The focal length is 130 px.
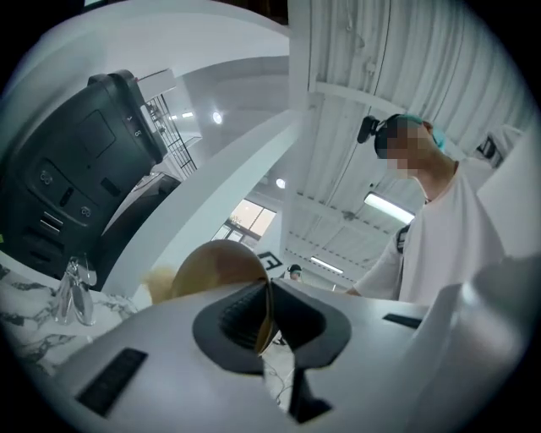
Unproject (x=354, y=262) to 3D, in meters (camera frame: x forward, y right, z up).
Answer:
(3.131, 2.446, -1.337)

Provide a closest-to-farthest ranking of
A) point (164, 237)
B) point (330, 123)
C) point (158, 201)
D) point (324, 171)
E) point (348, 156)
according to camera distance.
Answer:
1. point (164, 237)
2. point (158, 201)
3. point (330, 123)
4. point (348, 156)
5. point (324, 171)

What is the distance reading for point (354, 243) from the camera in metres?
2.568

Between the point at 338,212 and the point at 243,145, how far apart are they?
2.120 m

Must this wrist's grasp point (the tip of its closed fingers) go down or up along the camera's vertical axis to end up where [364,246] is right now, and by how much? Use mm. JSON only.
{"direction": "down", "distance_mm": 637}

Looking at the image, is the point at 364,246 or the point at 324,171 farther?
the point at 364,246

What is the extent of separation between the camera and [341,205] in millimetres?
2062

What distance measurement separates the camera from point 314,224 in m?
2.852

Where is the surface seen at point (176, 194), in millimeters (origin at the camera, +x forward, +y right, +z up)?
(525, -440, 100)

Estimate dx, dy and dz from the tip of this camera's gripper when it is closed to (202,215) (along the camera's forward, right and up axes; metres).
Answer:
(0.384, -0.284, 0.056)

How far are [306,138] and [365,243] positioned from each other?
2.459m

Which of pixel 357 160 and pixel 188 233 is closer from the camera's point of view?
pixel 188 233

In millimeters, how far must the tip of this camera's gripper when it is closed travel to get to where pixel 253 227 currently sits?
5722

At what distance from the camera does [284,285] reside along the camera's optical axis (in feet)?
0.297

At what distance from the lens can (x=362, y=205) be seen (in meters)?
1.796

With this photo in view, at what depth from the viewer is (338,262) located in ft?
11.659

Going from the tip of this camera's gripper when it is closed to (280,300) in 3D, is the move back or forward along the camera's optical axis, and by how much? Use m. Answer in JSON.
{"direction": "back", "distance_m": 0.022}

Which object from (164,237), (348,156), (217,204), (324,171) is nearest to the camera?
(164,237)

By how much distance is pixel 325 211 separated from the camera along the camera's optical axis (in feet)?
7.445

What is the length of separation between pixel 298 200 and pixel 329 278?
347.6cm

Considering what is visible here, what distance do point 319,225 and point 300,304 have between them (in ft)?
9.695

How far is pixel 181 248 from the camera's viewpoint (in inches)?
17.61

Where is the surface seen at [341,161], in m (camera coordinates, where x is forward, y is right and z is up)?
(1.508, 0.970, 0.740)

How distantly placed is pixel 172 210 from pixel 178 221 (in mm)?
83

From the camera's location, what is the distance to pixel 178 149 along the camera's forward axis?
4.070 m

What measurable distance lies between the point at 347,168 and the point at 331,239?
1939mm
